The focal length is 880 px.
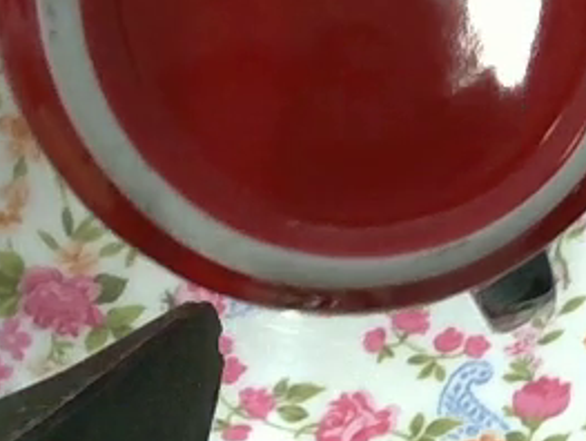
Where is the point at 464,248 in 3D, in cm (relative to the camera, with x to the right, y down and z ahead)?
(2.6, 0.4, 13.1)

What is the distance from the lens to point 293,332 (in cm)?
21.0

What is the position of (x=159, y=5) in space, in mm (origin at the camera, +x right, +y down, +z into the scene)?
(-17, -29, 122)

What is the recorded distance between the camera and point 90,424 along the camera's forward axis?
103 mm

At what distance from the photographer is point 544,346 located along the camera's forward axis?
8.49 inches

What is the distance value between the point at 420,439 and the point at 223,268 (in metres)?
0.116

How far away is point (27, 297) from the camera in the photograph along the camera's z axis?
204 mm

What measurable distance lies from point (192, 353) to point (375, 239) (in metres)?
0.033

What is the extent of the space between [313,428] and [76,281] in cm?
6.7

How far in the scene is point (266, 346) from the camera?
8.32 inches

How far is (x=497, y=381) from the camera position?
0.219 metres

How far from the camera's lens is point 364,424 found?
0.729ft

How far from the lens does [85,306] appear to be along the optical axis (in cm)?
20.5

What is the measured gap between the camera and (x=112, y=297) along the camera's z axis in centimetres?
20.5

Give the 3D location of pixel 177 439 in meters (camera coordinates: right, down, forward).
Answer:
(-0.016, 0.031, 0.130)
